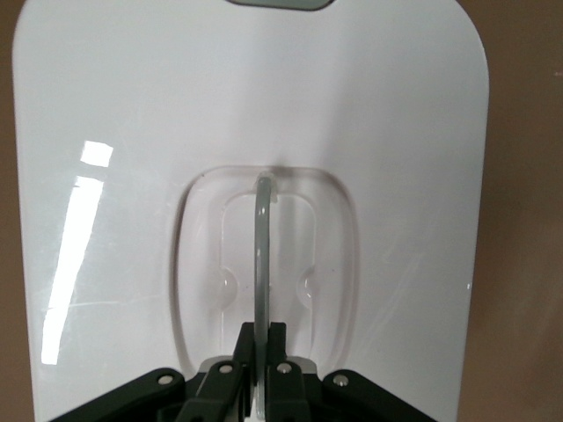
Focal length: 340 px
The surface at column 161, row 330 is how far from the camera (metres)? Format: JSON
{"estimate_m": 0.185}
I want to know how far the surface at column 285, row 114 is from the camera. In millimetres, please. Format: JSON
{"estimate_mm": 173}
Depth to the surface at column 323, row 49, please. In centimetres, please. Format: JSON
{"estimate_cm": 16.9}
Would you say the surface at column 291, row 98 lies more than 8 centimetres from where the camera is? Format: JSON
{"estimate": true}
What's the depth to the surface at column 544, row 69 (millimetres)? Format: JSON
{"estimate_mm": 383}
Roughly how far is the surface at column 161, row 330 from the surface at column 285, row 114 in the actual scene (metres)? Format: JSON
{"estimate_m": 0.133}
